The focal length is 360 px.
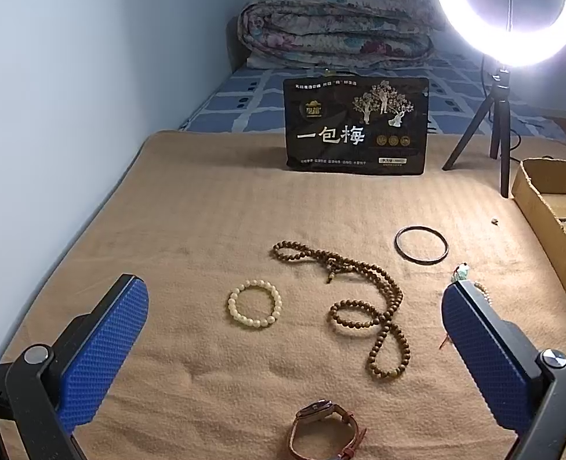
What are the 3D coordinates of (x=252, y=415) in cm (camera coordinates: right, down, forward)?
(-2.7, 16.5, 28.5)

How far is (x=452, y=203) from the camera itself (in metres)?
0.505

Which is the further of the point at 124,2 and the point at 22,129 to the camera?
the point at 124,2

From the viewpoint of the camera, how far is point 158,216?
0.509 meters

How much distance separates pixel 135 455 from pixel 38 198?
34.5cm

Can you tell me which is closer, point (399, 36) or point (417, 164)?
point (417, 164)

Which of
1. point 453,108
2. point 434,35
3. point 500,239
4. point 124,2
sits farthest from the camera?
point 434,35

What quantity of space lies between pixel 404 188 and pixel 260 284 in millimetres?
288

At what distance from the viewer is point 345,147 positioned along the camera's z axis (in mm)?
574

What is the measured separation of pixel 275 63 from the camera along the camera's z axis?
46.53 inches

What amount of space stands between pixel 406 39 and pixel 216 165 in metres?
0.924

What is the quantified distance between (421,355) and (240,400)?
0.574 ft

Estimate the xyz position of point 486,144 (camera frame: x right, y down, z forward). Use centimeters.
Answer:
(42.8, -16.7, 64.9)

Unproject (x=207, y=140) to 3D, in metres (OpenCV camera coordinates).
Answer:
(-0.153, -0.176, 0.690)

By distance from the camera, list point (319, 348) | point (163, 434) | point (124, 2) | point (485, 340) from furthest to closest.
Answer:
1. point (124, 2)
2. point (319, 348)
3. point (163, 434)
4. point (485, 340)

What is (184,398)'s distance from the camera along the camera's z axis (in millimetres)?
297

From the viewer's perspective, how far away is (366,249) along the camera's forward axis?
0.442 metres

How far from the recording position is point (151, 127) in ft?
2.296

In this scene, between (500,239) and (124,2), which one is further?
(124,2)

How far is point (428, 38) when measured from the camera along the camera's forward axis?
108.2 cm

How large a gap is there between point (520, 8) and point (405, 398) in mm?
545

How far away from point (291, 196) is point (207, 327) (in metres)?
0.253

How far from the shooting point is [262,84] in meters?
1.061
